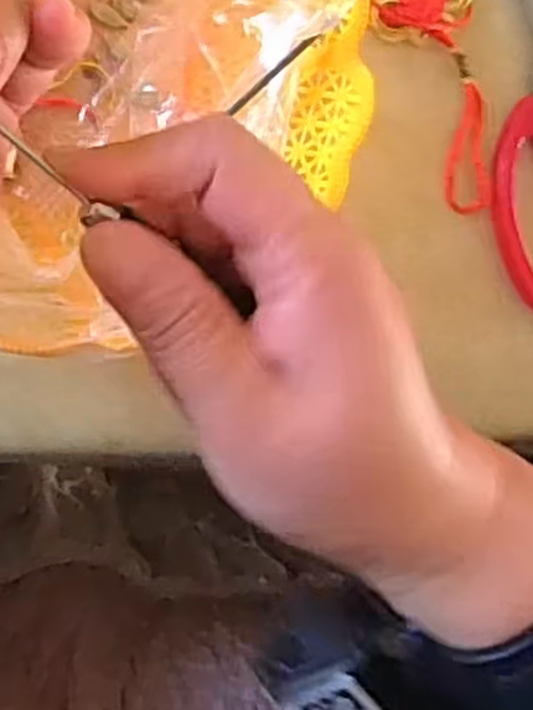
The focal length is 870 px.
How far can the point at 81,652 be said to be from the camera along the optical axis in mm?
544

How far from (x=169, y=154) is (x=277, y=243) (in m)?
0.03

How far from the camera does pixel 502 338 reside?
1.324ft

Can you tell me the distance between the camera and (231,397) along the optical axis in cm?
21.4

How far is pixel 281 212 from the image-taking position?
0.21m

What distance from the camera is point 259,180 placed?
0.20m

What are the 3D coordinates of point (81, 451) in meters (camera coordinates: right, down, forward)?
(-0.074, 0.037, 0.352)

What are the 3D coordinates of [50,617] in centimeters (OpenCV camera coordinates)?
(-13.4, 15.6, 55.6)

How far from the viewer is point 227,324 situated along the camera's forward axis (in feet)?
0.71

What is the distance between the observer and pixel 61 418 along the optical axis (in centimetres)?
34.6

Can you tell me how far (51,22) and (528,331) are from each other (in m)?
0.28

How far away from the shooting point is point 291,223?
206 mm

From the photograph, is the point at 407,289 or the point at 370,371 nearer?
the point at 370,371

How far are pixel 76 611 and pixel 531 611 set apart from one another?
0.38m

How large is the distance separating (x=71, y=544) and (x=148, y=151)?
0.46 meters

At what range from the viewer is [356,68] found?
1.009ft

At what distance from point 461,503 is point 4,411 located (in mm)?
181

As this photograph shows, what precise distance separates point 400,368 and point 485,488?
44 millimetres

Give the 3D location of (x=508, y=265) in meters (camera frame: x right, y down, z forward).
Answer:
(0.102, -0.041, 0.391)
